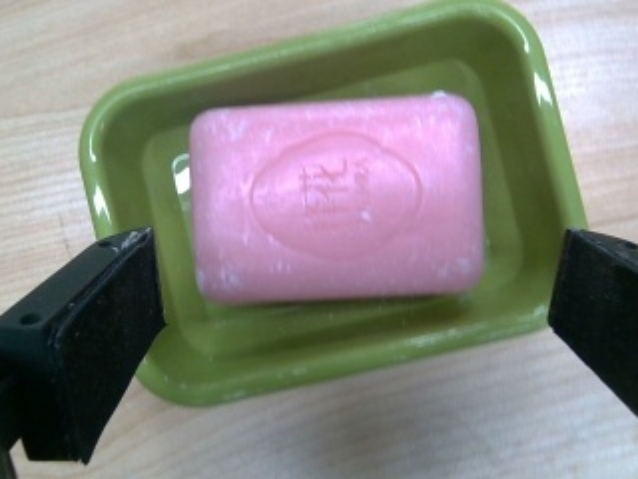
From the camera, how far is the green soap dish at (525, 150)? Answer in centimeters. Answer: around 12 centimeters
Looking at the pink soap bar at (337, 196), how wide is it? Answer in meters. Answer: around 0.05 meters
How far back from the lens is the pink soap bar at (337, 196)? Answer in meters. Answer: around 0.11 meters
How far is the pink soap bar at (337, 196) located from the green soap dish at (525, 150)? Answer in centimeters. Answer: around 6 centimeters
